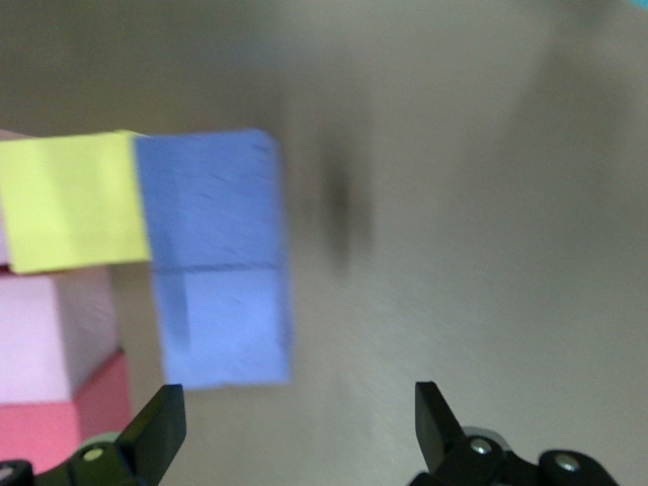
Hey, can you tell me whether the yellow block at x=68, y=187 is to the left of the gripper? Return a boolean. True
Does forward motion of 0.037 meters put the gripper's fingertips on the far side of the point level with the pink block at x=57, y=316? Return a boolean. True
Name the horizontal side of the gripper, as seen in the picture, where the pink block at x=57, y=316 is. left
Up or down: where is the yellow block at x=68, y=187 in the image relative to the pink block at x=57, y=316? up
